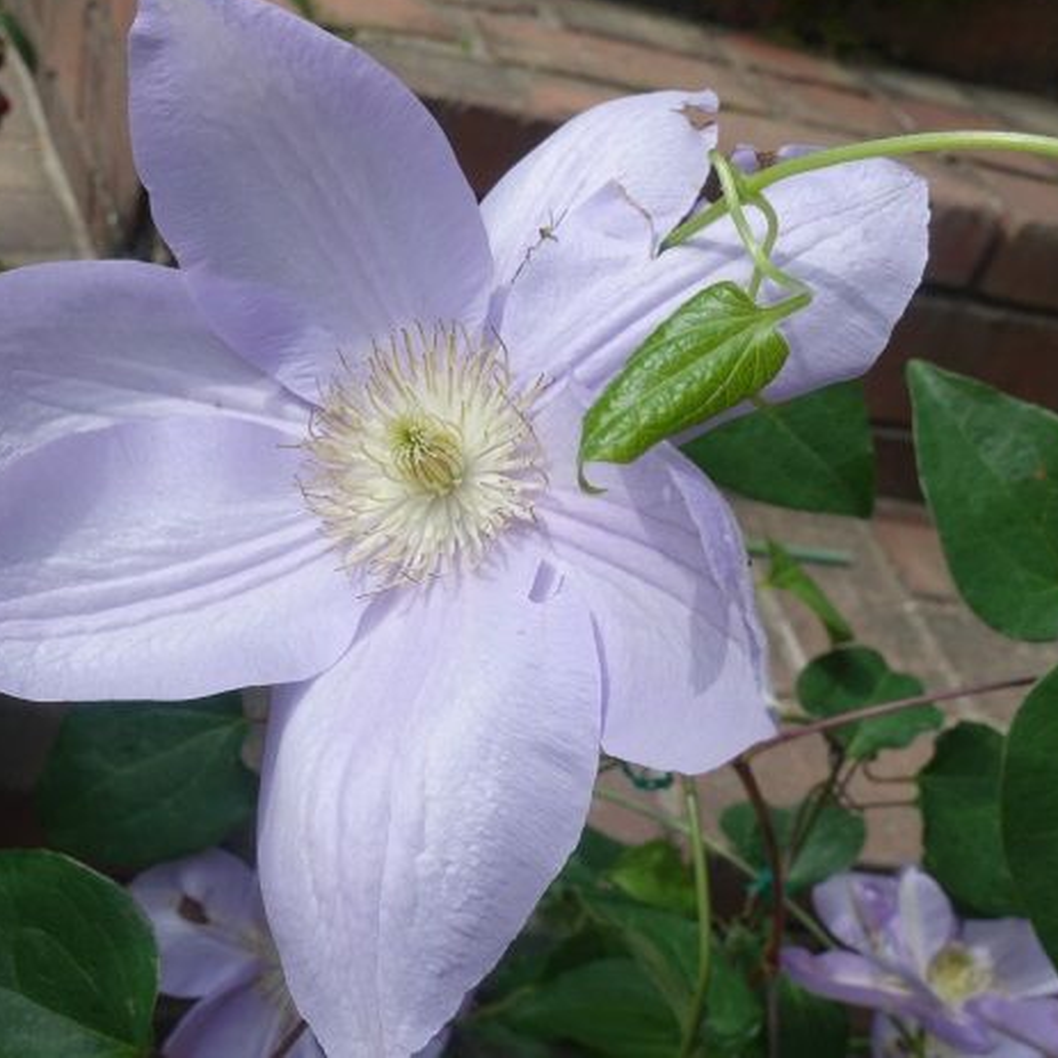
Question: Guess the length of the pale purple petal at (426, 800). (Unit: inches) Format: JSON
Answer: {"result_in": 3.0}

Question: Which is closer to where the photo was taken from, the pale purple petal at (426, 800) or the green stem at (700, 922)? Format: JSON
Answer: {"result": "pale purple petal"}

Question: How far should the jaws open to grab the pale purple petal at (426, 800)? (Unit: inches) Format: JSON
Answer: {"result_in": 1.8}

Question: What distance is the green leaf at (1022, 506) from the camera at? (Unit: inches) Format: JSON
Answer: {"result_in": 13.2}

